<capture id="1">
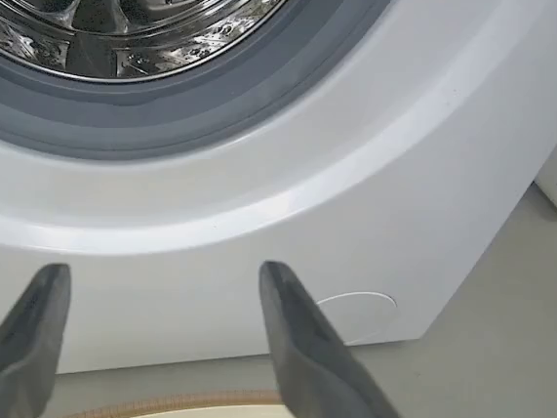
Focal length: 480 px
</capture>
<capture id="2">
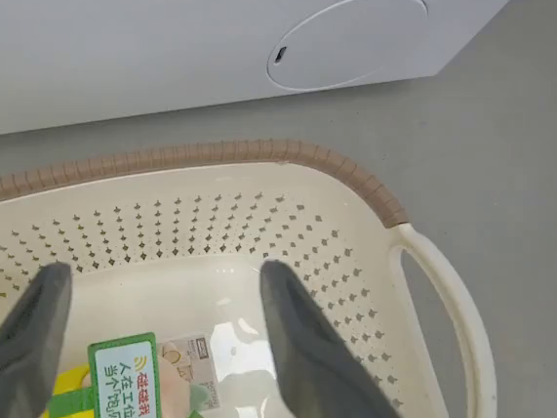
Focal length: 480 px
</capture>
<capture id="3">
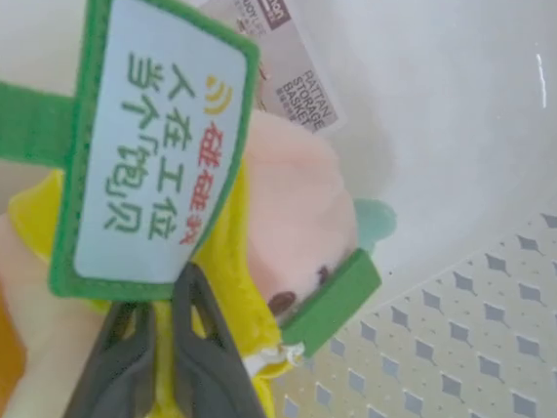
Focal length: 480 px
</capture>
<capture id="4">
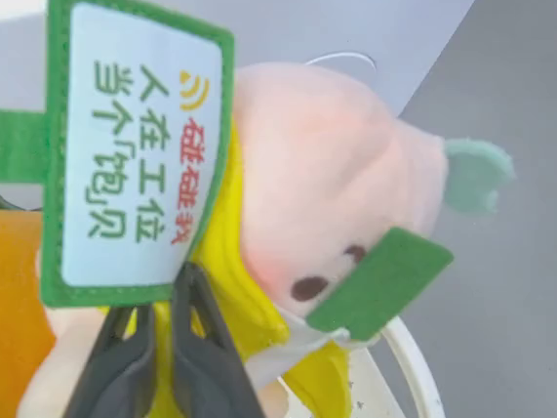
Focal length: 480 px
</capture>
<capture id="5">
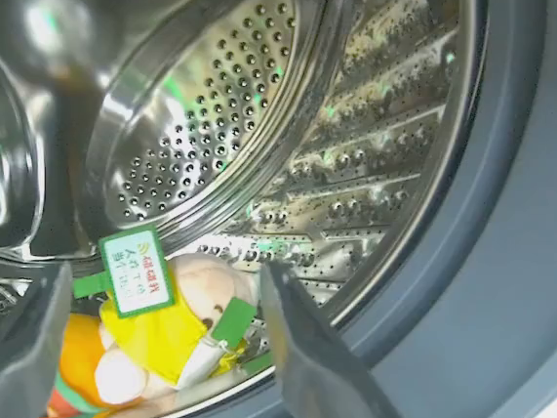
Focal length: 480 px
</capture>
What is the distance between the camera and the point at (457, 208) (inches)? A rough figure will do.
I'd say 10 in.
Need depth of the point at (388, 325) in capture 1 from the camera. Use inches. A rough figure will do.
Estimated at 22 in.
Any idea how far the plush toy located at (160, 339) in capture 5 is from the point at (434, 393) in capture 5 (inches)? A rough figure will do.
My estimate is 6 in.
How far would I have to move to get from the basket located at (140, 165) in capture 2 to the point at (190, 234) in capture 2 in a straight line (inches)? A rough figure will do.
Close to 3 in.
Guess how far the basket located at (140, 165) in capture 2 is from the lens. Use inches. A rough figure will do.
About 10 in from the camera.
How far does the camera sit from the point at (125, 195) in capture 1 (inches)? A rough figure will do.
Close to 14 in.
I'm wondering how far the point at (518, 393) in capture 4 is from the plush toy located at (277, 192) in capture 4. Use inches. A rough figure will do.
Somewhere around 16 in.
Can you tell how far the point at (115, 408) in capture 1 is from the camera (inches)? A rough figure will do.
About 14 in.
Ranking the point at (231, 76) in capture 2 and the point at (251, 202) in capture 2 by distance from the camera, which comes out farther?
The point at (231, 76) in capture 2.
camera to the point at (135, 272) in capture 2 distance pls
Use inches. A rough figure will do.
Around 14 in.
